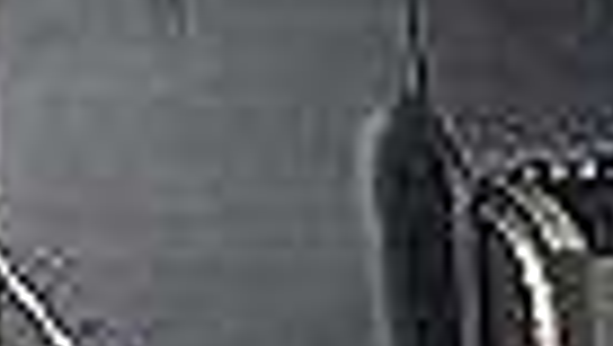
Input: Is the spot at (x=404, y=261) farther from the camera than the spot at (x=599, y=270)? True or false?
Output: true
Input: Find the distance between the spot at (x=510, y=39) and the camera. Give it in inches. No need to be exact.
Output: 19 inches
Input: For this image, is the spot at (x=466, y=13) less than 40 inches away from the camera? True or false?
Output: true
Input: How far into the scene is the spot at (x=297, y=102), counting from the camera in inches? No need to be exact.
Output: 17 inches
Input: Distance of the spot at (x=217, y=279) from the lens in inches? No need to be exact.
Output: 16 inches
